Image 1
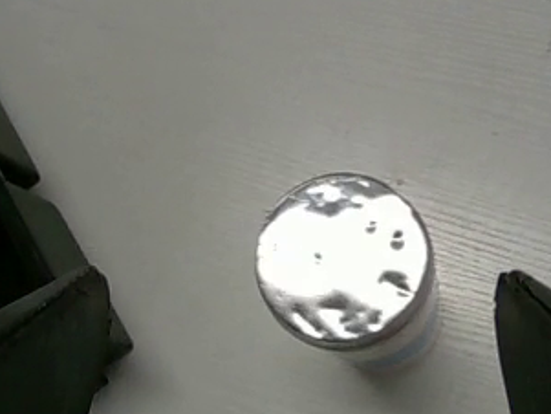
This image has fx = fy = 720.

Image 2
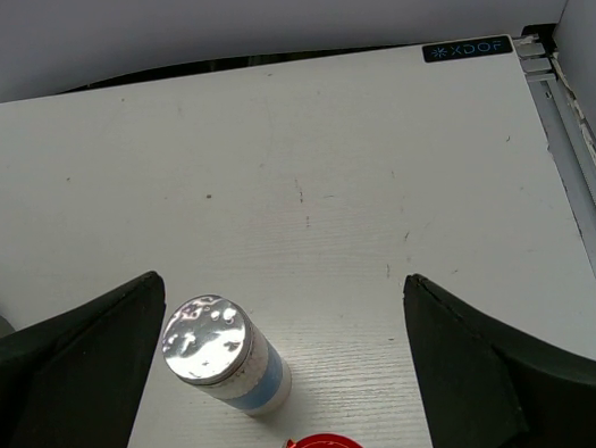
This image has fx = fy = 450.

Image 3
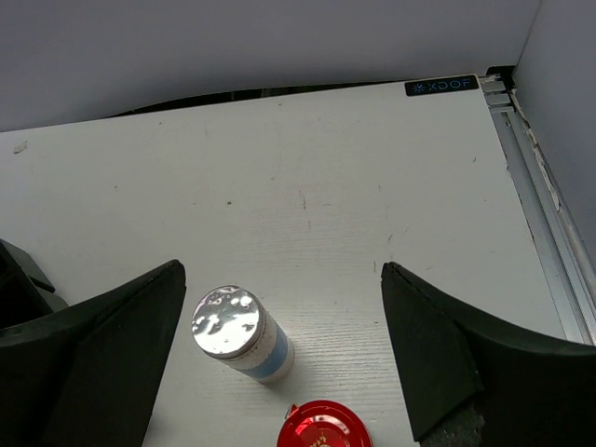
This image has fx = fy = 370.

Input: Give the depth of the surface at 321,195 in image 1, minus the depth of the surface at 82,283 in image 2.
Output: -26.5 cm
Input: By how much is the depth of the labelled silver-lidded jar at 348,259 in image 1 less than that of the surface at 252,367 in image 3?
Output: 8.8 cm
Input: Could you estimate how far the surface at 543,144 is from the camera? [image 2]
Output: approximately 48.4 cm
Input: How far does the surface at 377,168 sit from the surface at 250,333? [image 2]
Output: approximately 28.3 cm
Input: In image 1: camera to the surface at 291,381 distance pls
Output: approximately 37.2 cm
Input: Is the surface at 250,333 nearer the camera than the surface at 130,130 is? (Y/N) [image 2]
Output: Y
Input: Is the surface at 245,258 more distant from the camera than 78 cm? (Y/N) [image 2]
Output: N
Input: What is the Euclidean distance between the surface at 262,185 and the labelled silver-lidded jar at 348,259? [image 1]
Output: approximately 18.1 cm
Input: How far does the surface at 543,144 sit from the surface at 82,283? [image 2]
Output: approximately 53.8 cm
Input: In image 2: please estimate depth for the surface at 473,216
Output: approximately 45.5 cm
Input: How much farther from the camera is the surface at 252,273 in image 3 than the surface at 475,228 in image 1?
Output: 10.2 cm
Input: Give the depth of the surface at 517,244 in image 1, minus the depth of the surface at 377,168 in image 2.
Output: -14.6 cm
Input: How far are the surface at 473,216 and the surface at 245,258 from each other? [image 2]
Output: approximately 24.2 cm
